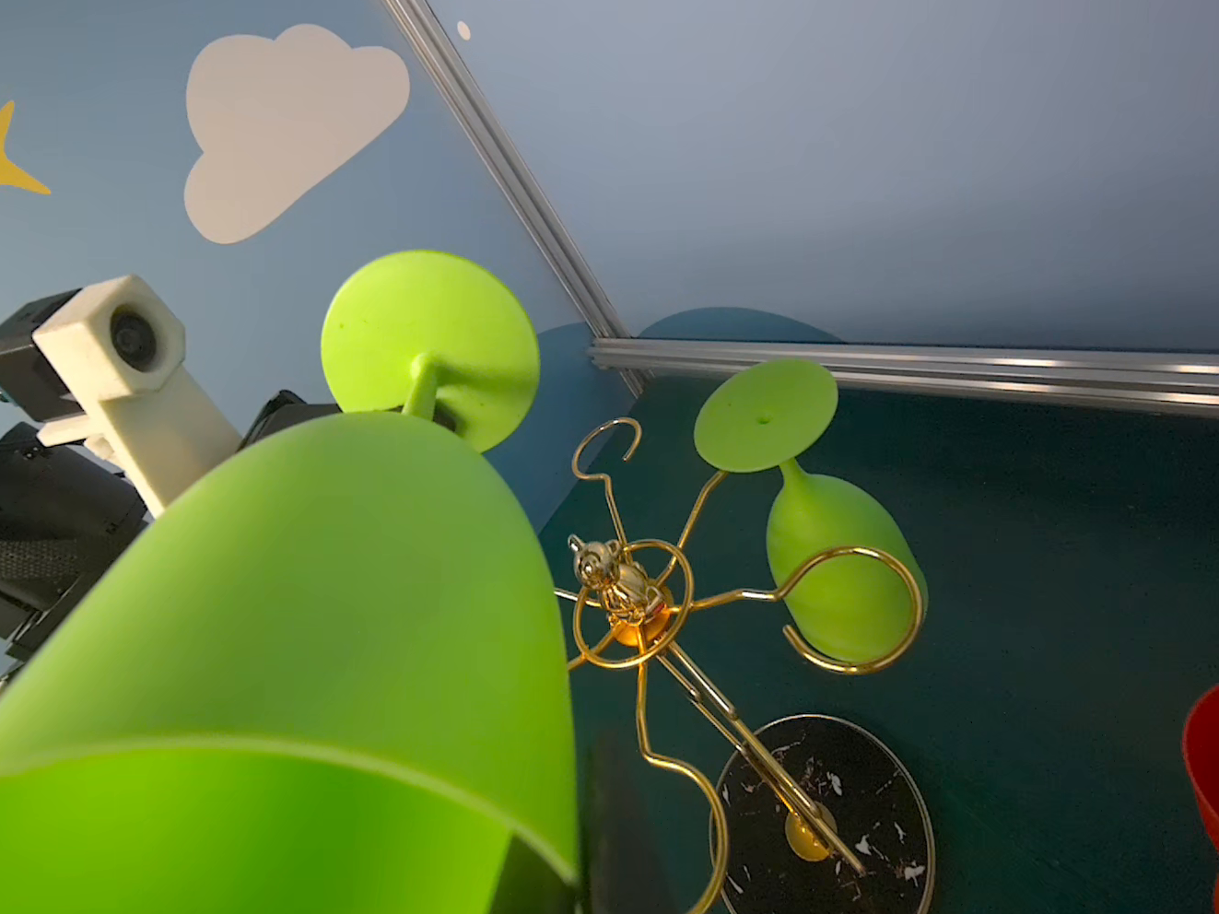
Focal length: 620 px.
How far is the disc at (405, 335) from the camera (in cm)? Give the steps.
Real size ≈ 7.3 cm
Endpoints: (327, 312), (538, 374)
Apparent size = √((538 − 327)² + (374 − 312)²) = 220 px
Depth = focal length × real size / apparent size = 620 × 7.3 / 220 = 20.6 cm
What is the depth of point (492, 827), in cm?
10.8
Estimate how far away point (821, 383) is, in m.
0.316
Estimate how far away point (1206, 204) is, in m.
0.418
